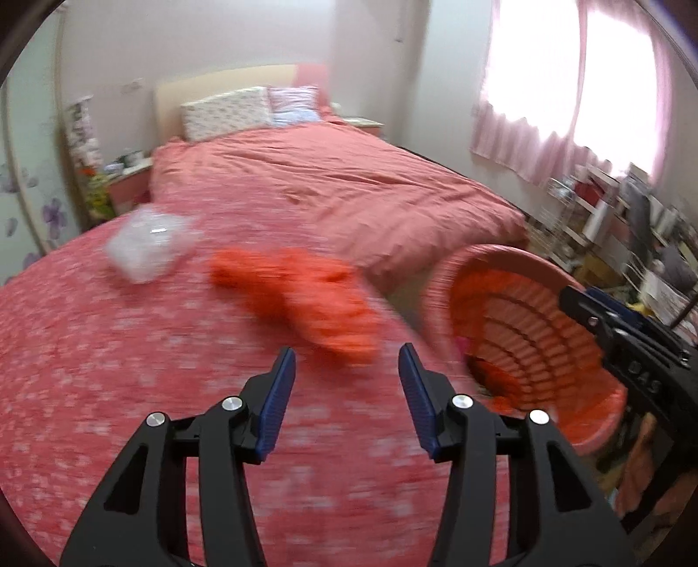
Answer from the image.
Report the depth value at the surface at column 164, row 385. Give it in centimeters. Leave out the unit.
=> 15.2
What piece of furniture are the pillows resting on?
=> The pillows are on the bed.
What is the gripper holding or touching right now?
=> The gripper is not holding anything; its jaws are open and empty.
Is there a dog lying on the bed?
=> No, there is no dog on the bed.
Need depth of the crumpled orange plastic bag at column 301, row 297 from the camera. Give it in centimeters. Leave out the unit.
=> 18.5
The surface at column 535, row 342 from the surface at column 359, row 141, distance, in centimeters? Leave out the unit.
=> 158.9
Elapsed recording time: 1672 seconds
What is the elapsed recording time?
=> 1672 seconds
